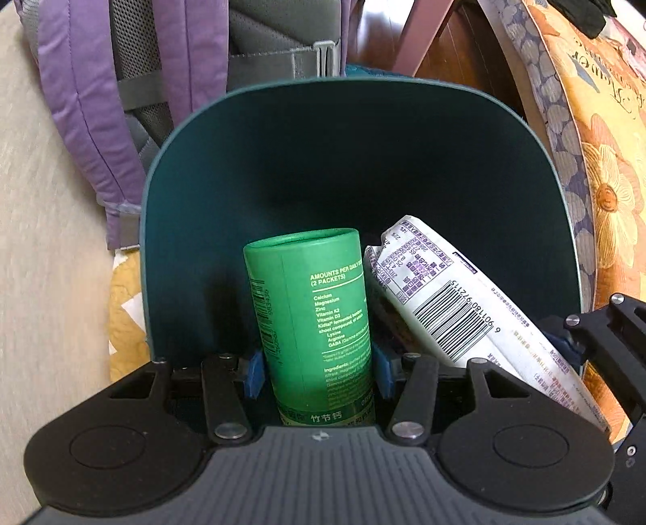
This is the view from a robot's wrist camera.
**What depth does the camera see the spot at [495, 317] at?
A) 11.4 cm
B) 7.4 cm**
A

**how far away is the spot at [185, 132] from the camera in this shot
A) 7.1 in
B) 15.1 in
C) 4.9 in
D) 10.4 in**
C

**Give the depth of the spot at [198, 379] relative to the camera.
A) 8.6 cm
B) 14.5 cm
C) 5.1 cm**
A

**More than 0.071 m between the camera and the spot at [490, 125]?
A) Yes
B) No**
A

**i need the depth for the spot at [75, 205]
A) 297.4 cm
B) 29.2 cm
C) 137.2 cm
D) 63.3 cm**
B

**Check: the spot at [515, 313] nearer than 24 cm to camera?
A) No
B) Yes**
B

